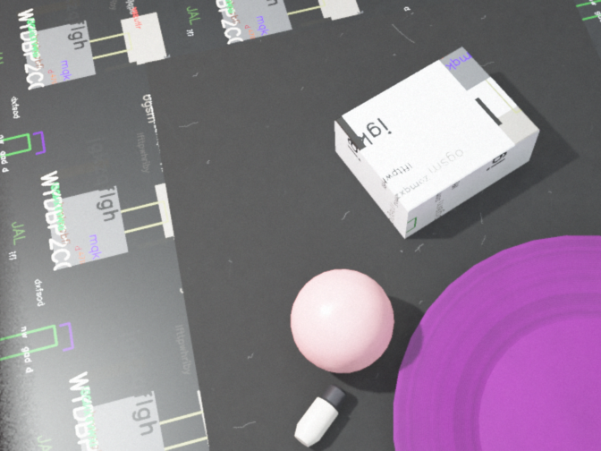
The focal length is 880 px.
Operator: What distance separates the plug seen at (320, 415) from the camera? Give it in centimeters. Use a full sentence.
Robot: Relative to the camera, the plug seen at (320, 415) sits at a depth of 55.8 cm.
Operator: Please determine how far apart the plug seen at (320, 415) and the ball seen at (342, 320) are. Give it in centimeters. Use a full sentence.
Robot: From the plug seen at (320, 415) to the ball seen at (342, 320) it is 6.8 cm.
Operator: Please report the distance between the lens and the box seen at (434, 140). Give it in centimeters. Use a full sentence.
Robot: The range from the camera to the box seen at (434, 140) is 61.3 cm.
Operator: I'd like the distance from the camera to the ball seen at (342, 320). Give it in centimeters. Use a full sentence.
Robot: Measured from the camera, the ball seen at (342, 320) is 53.5 cm away.
Operator: How far away does the spot at (442, 165) sit from the point where this was shot? Give it in centimeters. Use a full sentence.
Robot: Relative to the camera, the spot at (442, 165) sits at a depth of 60.3 cm.
Operator: Estimate the distance between the camera and the spot at (416, 225). Give it in centimeters. Use a full sentence.
Robot: Looking through the camera, the spot at (416, 225) is about 62.0 cm away.
